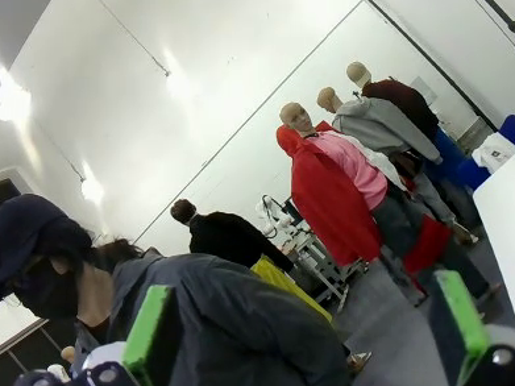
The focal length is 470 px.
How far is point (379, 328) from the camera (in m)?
3.381
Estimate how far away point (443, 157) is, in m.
3.223
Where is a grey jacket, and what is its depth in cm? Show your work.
Pixel: (373, 120)
Endpoints: (341, 105), (439, 154)
Size in the image = √((439 - 341)² + (154 - 105)²) = 110 px
Physical size ≈ 77.1 cm
Depth = focal length · physical size / size in the image = 470 · 77.1 / 110 = 329.4 cm
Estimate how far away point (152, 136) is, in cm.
579.6
